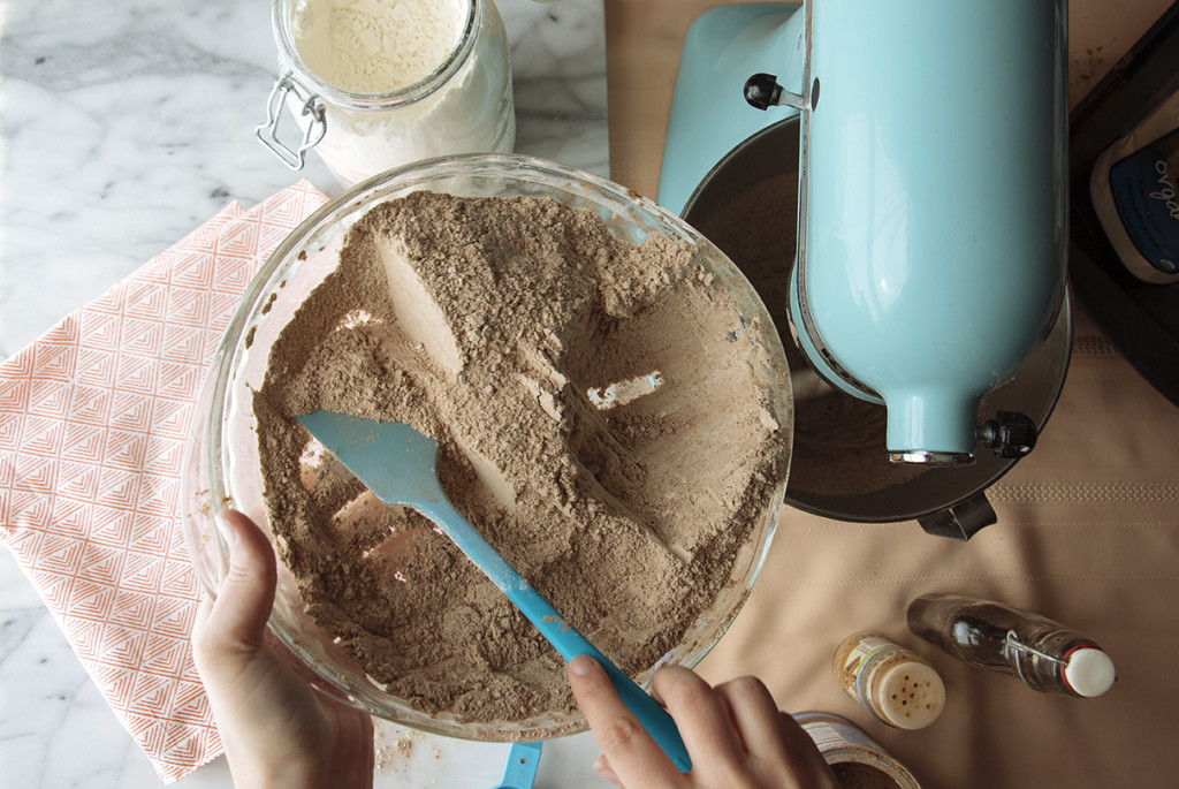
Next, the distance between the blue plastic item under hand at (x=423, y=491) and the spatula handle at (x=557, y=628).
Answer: 0.094 metres
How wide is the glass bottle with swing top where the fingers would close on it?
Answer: 0.044 metres
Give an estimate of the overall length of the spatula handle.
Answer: 0.178 metres
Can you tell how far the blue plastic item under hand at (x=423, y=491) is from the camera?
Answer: 0.449 metres
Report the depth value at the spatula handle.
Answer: 0.442 metres
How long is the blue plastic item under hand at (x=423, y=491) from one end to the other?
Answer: 0.253 metres
